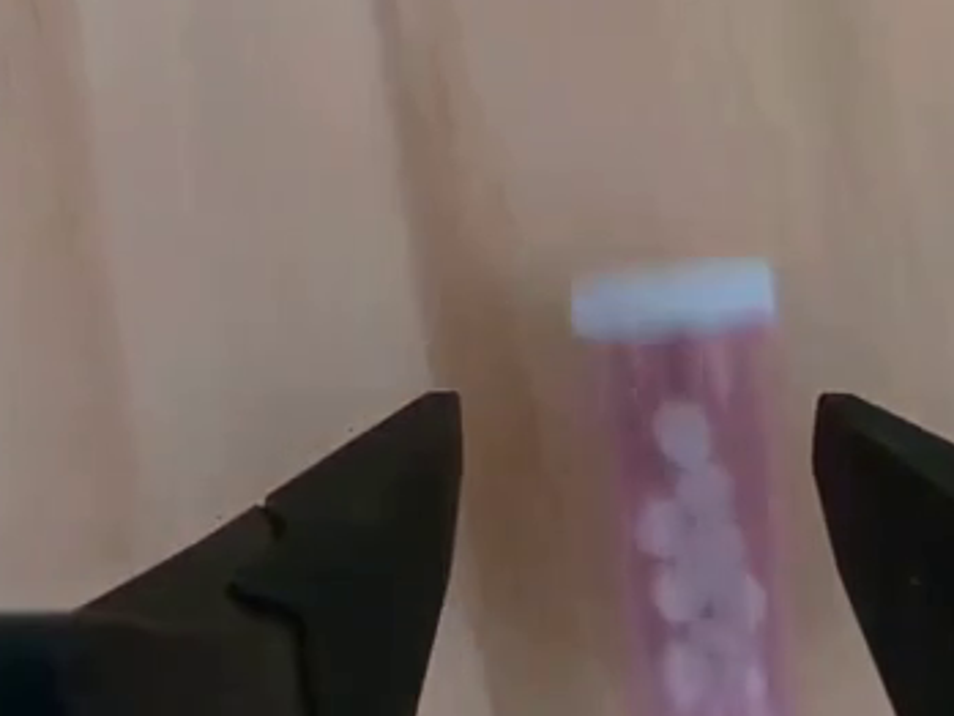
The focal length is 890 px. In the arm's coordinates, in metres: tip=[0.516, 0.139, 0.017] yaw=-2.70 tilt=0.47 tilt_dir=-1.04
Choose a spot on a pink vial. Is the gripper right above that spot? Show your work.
Pink vial: pixel (687, 479)
Going straight down, the gripper lands at: (650, 415)
Offset right in the picture ≈ 0.005 m
Offset up in the picture ≈ -0.009 m
Picture right, in the arm's axes = (cos(yaw), sin(yaw)) = (cos(-2.70), sin(-2.70)) = (-0.904, -0.427)
Picture up, in the arm's axes = (-sin(yaw), cos(yaw)) = (0.427, -0.904)
Move = offset right × picture right + offset up × picture up = 0.005 × (-0.904, -0.427) + (-0.009) × (0.427, -0.904) = (-0.008, 0.006) m
New position = tip + move = (0.516, 0.139) + (-0.008, 0.006) = (0.508, 0.145) m
Distance to move = √((-0.008)² + 0.006²) = 0.010 m
Lined up (within 0.02 m)? 0.010 < 0.02, so yes
